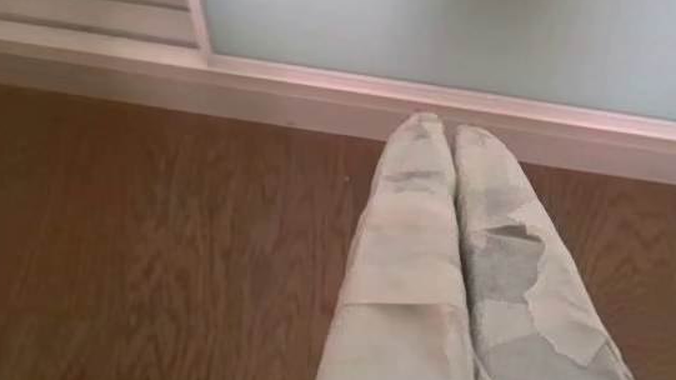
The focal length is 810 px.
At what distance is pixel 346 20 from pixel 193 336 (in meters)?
0.302

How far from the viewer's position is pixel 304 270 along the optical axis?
0.732 metres

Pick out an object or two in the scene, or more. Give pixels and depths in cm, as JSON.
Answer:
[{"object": "wooden floor", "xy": [66, 298], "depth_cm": 71.5}]

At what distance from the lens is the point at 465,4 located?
0.609 meters

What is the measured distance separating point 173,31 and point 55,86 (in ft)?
0.466

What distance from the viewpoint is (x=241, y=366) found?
69.4 cm

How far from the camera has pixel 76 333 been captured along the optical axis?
702mm

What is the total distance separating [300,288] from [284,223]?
0.065 m

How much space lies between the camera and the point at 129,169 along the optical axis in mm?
768

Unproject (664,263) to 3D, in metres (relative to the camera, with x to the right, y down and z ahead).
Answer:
(0.310, 0.069, 0.744)

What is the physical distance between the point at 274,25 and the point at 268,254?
0.207 metres

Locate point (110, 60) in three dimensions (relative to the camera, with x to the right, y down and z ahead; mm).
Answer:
(-208, -119, 744)

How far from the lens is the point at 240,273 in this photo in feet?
2.392

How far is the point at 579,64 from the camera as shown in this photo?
2.141 ft

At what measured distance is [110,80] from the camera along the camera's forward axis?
0.773 meters
